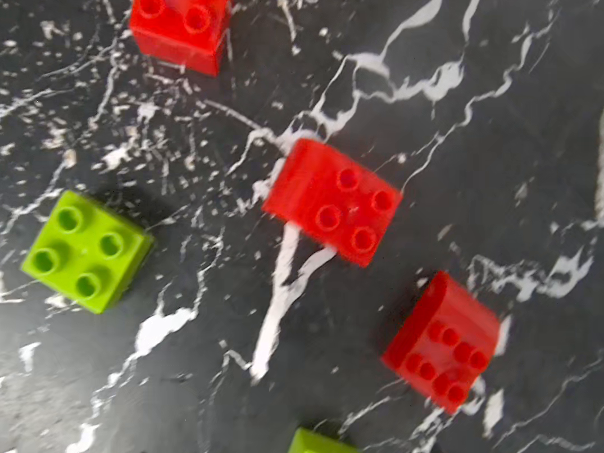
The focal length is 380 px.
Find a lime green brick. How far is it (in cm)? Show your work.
Pixel: (89, 250)
Opposite edges: (63, 294), (111, 213)
Size in the image = √((111 - 63)² + (294 - 213)²) = 94 px
Real size ≈ 3.2 cm
Depth = focal length · real size / size in the image = 380 · 3.2 / 94 = 12.9 cm
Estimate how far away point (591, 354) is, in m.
0.191
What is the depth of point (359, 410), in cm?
17.7
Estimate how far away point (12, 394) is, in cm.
15.7
